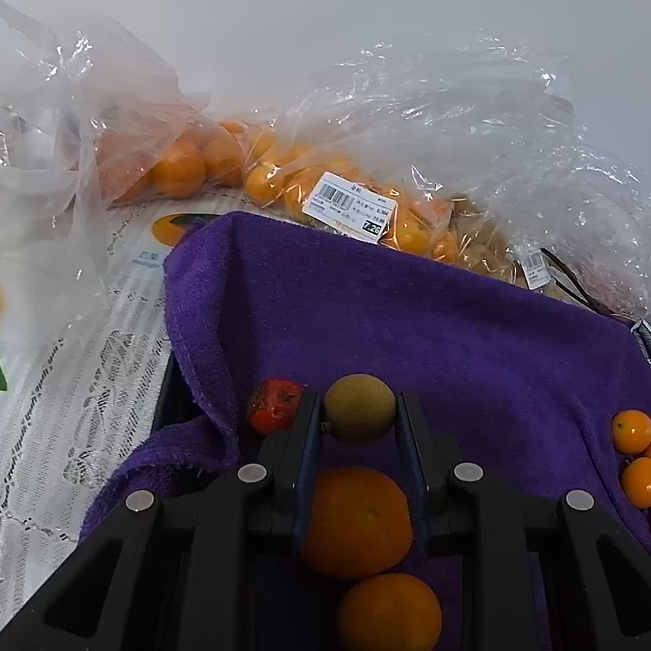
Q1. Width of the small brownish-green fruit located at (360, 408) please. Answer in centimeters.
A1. roughly 2.2 cm

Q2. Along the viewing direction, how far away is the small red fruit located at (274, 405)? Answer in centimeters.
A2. roughly 12.7 cm

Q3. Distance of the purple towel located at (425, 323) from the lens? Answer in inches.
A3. roughly 8.4 in

